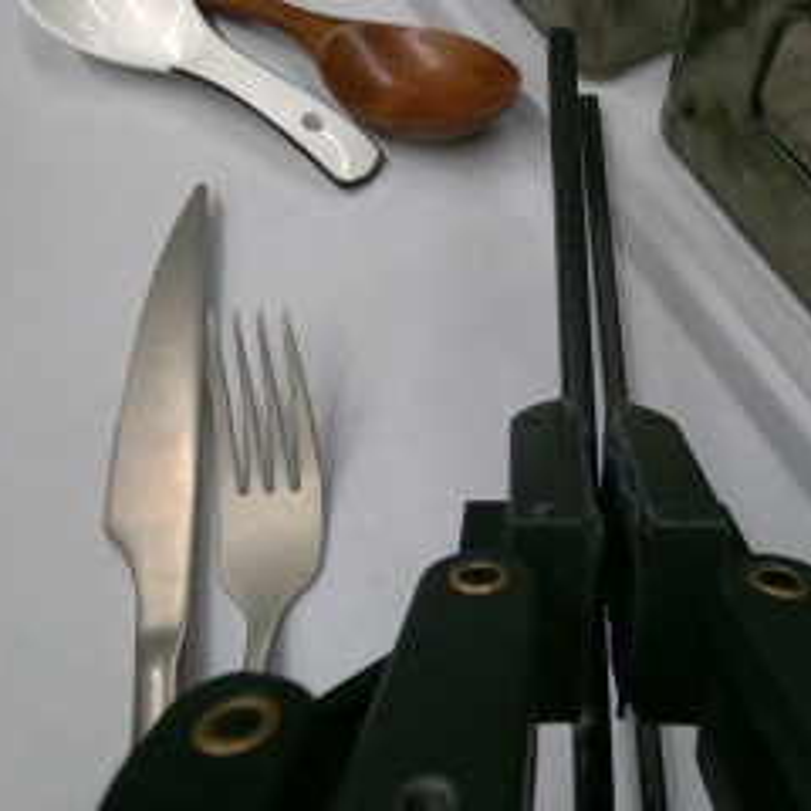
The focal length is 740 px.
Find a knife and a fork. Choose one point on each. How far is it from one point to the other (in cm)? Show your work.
Knife: pixel (157, 430), depth: about 17.0 cm
Fork: pixel (272, 491), depth: about 16.4 cm
Offset in the image plane: about 3.2 cm
Depth offset = 17.0 - 16.4 = 0.6 cm
Total distance = sqrt(offset in the image plane^2 + depth offset^2) = sqrt(3.2^2 + 0.6^2) = 3.3 cm
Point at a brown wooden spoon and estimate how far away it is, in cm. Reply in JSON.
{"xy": [417, 79], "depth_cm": 20.5}
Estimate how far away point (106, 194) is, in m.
0.206
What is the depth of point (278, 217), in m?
0.201
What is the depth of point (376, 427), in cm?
17.2
